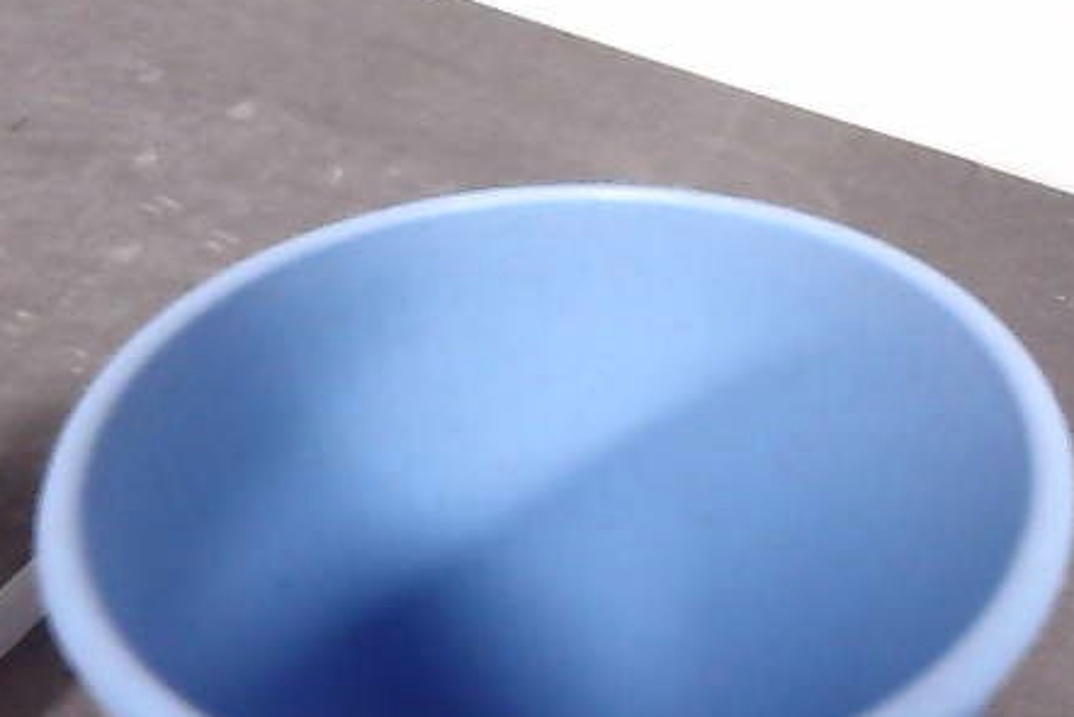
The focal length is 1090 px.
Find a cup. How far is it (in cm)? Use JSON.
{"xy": [560, 565], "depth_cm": 13.4}
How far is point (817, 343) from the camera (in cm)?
10.6
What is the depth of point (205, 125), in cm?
63.2
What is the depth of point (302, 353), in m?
0.108
